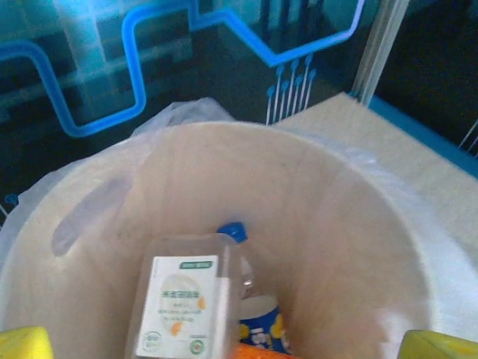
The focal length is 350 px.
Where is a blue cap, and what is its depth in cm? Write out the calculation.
Location: (235, 228)
Edge pixels: (225, 225), (246, 236)
Size in pixels = √((246 − 225)² + (236 − 225)²) = 24 px
Actual size ≈ 2.6 cm
Depth = focal length × actual size ÷ size in pixels = 350 × 2.6 ÷ 24 = 37.9 cm
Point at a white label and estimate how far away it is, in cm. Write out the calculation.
Location: (177, 313)
Edge pixels: (172, 358), (182, 257)
Size in pixels = √((182 − 172)² + (358 − 257)²) = 101 px
Actual size ≈ 8.4 cm
Depth = focal length × actual size ÷ size in pixels = 350 × 8.4 ÷ 101 = 29.1 cm
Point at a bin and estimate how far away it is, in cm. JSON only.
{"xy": [360, 266], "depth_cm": 27.9}
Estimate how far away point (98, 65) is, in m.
0.472
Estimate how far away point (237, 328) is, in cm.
31.8
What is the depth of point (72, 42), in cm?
43.4
